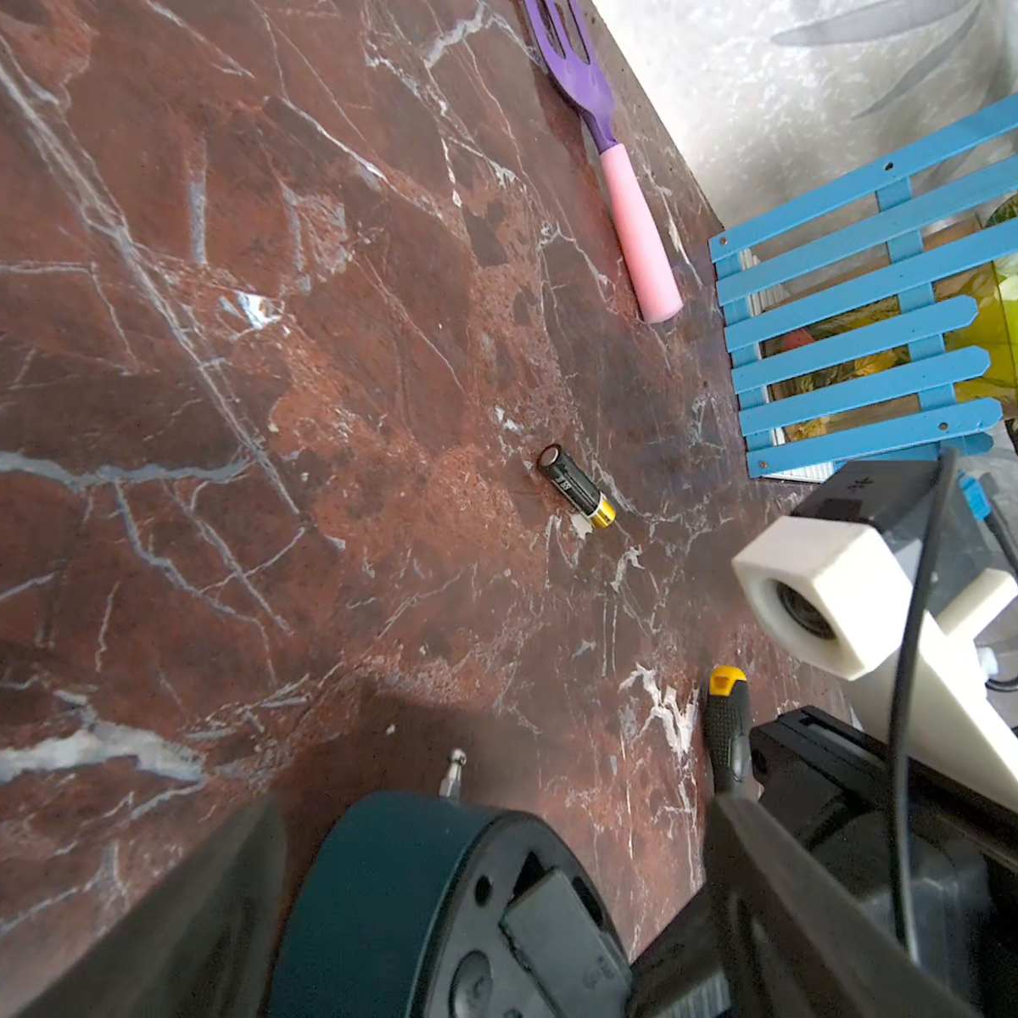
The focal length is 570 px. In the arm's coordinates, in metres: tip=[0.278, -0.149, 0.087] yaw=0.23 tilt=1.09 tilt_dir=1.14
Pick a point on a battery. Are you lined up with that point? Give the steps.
Battery: at (559, 468)
Going straight down, the gripper lands at: (257, 787)
Offset right in the picture ≈ 0.122 m
Offset up in the picture ≈ 0.111 m
Picture right, in the arm's axes = (cos(yaw), sin(yaw)) = (cos(0.23), sin(0.23)) = (0.974, 0.228)
Picture up, in the arm's axes = (-sin(yaw), cos(yaw)) = (-0.228, 0.974)
Move = offset right × picture right + offset up × picture up = 0.122 × (0.974, 0.228) + 0.111 × (-0.228, 0.974) = (0.094, 0.136) m
New position = tip + move = (0.278, -0.149) + (0.094, 0.136) = (0.372, -0.013) m
Distance to move = √(0.094² + 0.136²) = 0.165 m
Lined up (within 0.02 m)? 0.165 ≥ 0.02, so no
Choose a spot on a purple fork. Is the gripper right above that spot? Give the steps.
Purple fork: at (576, 72)
Going straight down, the gripper lands at: (257, 787)
Offset right in the picture ≈ 0.149 m
Offset up in the picture ≈ 0.359 m
Picture right, in the arm's axes = (cos(yaw), sin(yaw)) = (cos(0.23), sin(0.23)) = (0.974, 0.228)
Picture up, in the arm's axes = (-sin(yaw), cos(yaw)) = (-0.228, 0.974)
Move = offset right × picture right + offset up × picture up = 0.149 × (0.974, 0.228) + 0.359 × (-0.228, 0.974) = (0.063, 0.384) m
New position = tip + move = (0.278, -0.149) + (0.063, 0.384) = (0.341, 0.235) m
Distance to move = √(0.063² + 0.384²) = 0.389 m
Lined up (within 0.02 m)? 0.389 ≥ 0.02, so no
